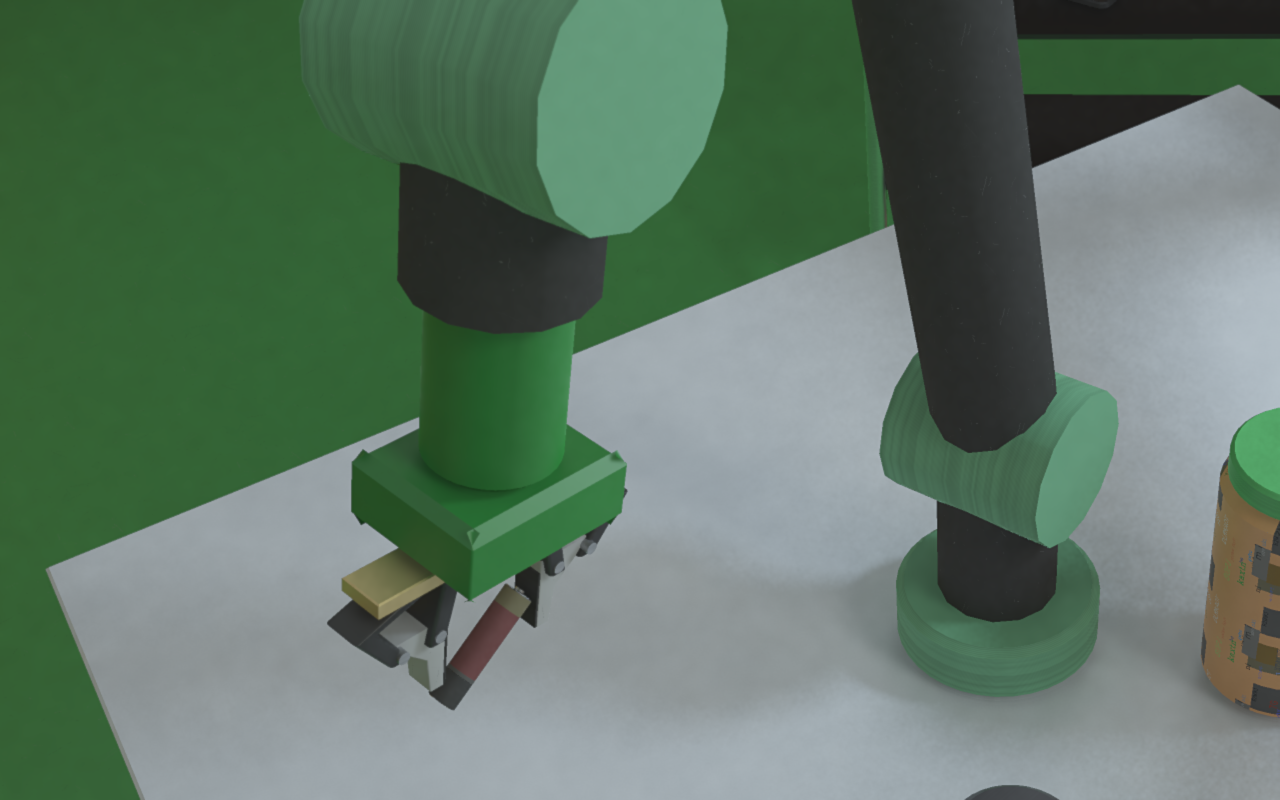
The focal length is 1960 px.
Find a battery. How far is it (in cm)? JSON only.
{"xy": [481, 645], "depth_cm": 63.9}
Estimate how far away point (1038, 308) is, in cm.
83.8
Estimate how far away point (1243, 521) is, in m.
0.879
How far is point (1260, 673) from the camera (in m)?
0.924
